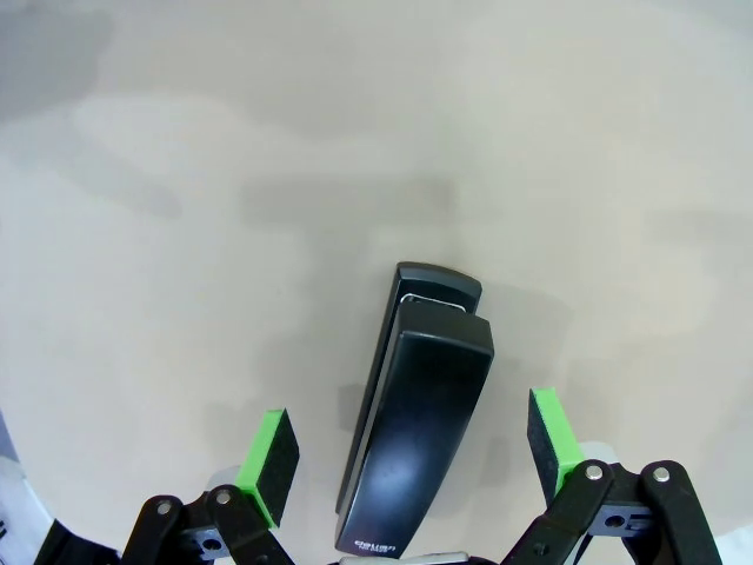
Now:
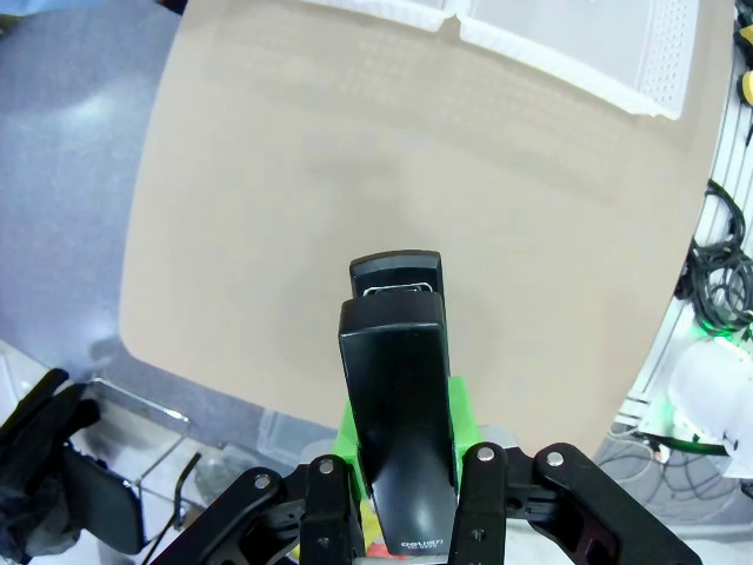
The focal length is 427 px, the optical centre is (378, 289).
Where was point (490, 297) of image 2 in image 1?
[702, 266]
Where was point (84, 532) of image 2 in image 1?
out of view
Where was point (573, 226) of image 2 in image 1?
out of view
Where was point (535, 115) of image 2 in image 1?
out of view
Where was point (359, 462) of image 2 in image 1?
on the gripper
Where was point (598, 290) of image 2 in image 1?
out of view
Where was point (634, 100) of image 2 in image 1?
out of view
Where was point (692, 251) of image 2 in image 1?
out of view
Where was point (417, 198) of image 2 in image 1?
[513, 78]
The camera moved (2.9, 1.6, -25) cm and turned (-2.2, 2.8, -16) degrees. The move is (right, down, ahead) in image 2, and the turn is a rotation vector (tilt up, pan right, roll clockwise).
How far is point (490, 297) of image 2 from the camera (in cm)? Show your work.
Same point in image 1: (702, 266)
Lens distortion: too large to triangulate
Estimated depth ≈ 41.4 cm
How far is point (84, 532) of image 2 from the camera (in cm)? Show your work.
Same point in image 1: out of view, so can't triangulate
Estimated depth ≈ 160.1 cm
